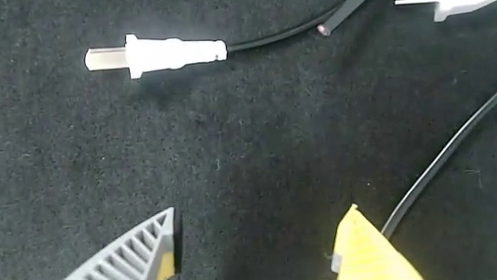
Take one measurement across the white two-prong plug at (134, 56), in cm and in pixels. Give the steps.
True size ≈ 4.8 cm
Edge pixels: (86, 53), (208, 62)
Size in pixels = sqrt((208 - 86)^2 + (62 - 53)^2) = 122 px
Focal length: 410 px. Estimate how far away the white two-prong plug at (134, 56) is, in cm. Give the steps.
Depth = focal length * true size / size in pixels = 410 * 4.8 / 122 = 16.1 cm
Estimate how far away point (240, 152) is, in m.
0.165
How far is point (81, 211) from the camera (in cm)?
16.6
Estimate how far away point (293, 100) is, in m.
0.166
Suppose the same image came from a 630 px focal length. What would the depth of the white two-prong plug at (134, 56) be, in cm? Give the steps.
Depth = focal length * true size / size in pixels = 630 * 4.8 / 122 = 24.8 cm
